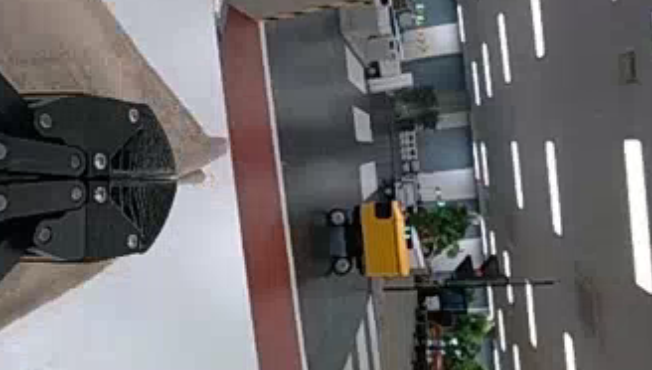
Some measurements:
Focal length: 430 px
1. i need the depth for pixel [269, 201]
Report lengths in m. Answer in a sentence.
Pixel [269, 201] appears at a camera distance of 3.192 m.
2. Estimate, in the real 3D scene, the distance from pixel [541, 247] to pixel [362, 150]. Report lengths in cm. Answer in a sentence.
The Euclidean distance from pixel [541, 247] to pixel [362, 150] measures 336.0 cm.
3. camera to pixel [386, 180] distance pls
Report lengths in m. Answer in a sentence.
The estimated depth of pixel [386, 180] from the camera is 9.772 m.
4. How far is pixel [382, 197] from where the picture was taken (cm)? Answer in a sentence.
The distance between the lens and pixel [382, 197] is 902.9 cm.
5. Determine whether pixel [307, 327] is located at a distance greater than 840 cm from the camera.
nope
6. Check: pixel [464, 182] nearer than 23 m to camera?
yep
